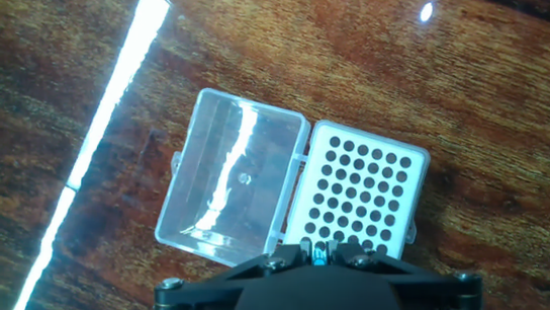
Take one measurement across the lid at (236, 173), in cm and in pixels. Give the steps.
True span ≈ 13.0 cm
Edge pixels: (210, 258), (258, 103)
Span in pixels = √((258 - 210)² + (258 - 103)²) = 162 px
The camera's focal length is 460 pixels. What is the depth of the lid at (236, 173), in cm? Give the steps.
Depth = focal length × true span / span in pixels = 460 × 13.0 / 162 = 36.9 cm
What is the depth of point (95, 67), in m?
0.39
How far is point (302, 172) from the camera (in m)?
0.33
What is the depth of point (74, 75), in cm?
39.0
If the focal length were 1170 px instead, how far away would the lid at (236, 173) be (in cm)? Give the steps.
Depth = focal length × true span / span in pixels = 1170 × 13.0 / 162 = 93.9 cm
